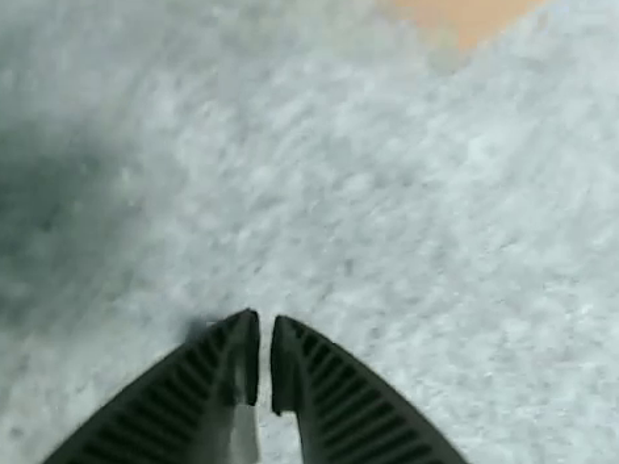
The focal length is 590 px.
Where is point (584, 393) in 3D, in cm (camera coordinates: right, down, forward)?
(12.1, 7.1, 26.4)

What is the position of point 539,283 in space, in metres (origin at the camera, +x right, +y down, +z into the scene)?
(0.101, 0.022, 0.262)

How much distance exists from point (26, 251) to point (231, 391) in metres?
0.086

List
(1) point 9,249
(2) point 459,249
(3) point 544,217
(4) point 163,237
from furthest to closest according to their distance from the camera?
(3) point 544,217 → (2) point 459,249 → (4) point 163,237 → (1) point 9,249

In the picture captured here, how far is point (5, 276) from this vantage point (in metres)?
0.163

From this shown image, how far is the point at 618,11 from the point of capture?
327 millimetres

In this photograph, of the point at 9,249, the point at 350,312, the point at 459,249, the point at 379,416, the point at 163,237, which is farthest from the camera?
the point at 459,249

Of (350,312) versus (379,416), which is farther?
(350,312)

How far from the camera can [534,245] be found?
26.5 centimetres

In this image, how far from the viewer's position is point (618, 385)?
27.6cm

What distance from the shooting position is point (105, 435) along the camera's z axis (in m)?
0.089

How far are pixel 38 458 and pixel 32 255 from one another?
5.5cm

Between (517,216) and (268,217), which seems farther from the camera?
(517,216)

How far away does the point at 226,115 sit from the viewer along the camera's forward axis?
0.202 m

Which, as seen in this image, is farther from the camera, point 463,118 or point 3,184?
point 463,118

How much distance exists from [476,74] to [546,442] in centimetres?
16.0

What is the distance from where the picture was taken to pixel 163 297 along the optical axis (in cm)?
18.4

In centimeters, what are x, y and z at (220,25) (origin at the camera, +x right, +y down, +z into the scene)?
(-3.1, -7.2, 20.6)

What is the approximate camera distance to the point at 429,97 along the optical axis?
24.8 cm

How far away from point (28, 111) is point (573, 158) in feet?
0.785

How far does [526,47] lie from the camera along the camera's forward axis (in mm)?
283

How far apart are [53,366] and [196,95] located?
9.5 cm

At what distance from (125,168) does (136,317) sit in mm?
46
